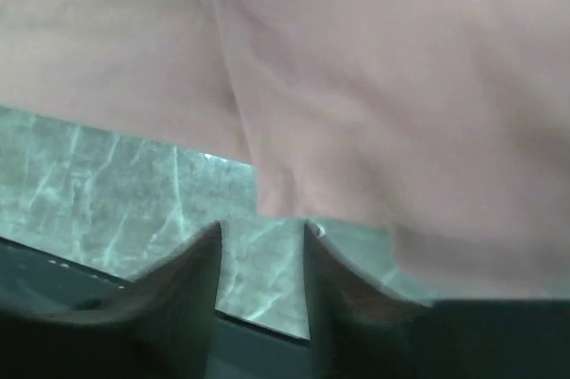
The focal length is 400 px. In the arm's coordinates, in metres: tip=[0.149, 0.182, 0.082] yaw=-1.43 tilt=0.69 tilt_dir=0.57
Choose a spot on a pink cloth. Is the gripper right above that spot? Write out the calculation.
Pink cloth: at (402, 88)
Going straight down, the gripper lands at: (312, 183)
Offset right in the picture ~ 0.044 m
Offset up in the picture ~ 0.051 m
Picture right, in the arm's axes = (cos(yaw), sin(yaw)) = (cos(-1.43), sin(-1.43)) = (0.140, -0.990)
Picture up, in the arm's axes = (-sin(yaw), cos(yaw)) = (0.990, 0.140)
Move = offset right * picture right + offset up * picture up = 0.044 * (0.140, -0.990) + 0.051 * (0.990, 0.140) = (0.057, -0.036) m
New position = tip + move = (0.149, 0.182) + (0.057, -0.036) = (0.206, 0.146) m
Length of the move = sqrt(0.057**2 + (-0.036)**2) = 0.067 m
Lined up (within 0.02 m)? 0.067 >= 0.02, so no
